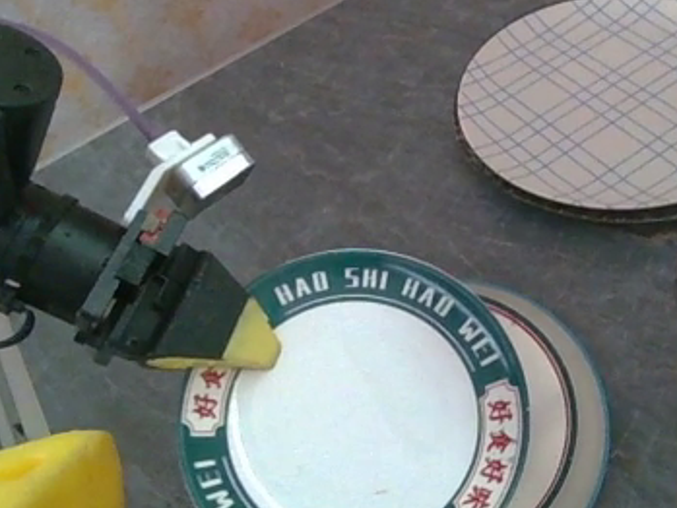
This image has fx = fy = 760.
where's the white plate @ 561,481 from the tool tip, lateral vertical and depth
right: 88 mm, then down: 259 mm, then forward: 232 mm
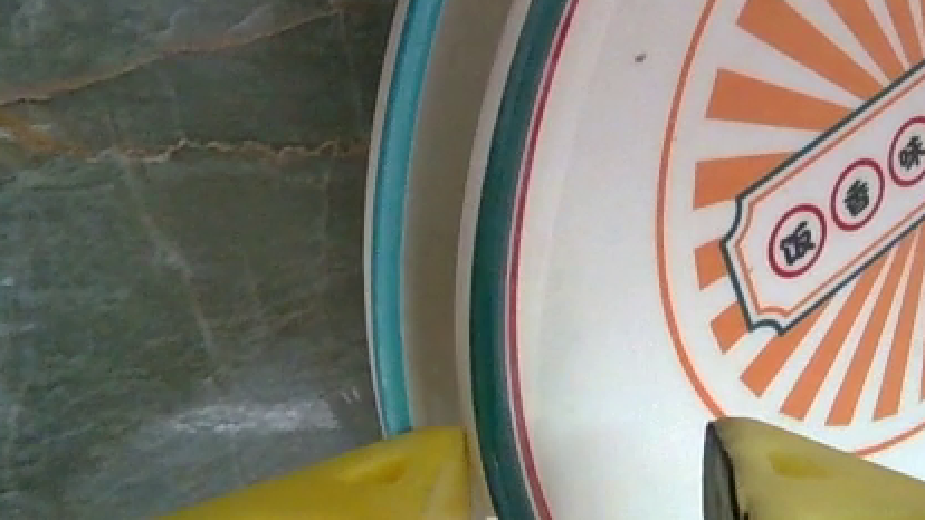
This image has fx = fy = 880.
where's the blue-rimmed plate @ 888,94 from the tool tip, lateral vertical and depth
right: 44 mm, then up: 21 mm, then forward: 53 mm
